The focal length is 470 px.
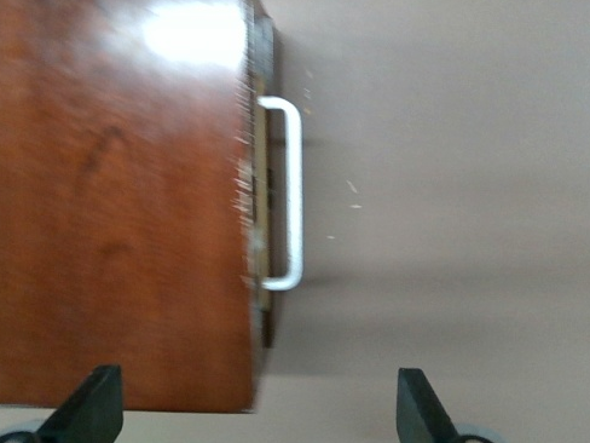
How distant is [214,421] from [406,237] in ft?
1.13

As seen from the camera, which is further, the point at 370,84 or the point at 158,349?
the point at 370,84

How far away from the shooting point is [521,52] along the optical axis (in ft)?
1.69

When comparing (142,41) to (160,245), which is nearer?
(142,41)

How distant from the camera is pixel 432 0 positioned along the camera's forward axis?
0.51 metres

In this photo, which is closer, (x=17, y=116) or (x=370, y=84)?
(x=17, y=116)

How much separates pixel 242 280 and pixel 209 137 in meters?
0.11

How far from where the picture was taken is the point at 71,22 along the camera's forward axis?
333 millimetres

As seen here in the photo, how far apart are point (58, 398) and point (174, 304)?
0.13 meters

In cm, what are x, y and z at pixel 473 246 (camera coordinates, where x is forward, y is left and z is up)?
(55.8, -21.1, -2.9)

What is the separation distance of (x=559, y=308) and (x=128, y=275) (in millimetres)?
492

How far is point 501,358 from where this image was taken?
58.0cm

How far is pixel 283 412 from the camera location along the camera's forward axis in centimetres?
61.1

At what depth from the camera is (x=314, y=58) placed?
0.53 m

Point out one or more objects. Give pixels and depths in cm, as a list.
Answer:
- box [81,184]: 35.6 cm

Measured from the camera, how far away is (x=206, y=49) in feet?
1.09

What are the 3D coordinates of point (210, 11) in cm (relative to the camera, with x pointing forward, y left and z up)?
(32.7, 6.0, 15.0)

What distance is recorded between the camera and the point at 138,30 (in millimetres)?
332
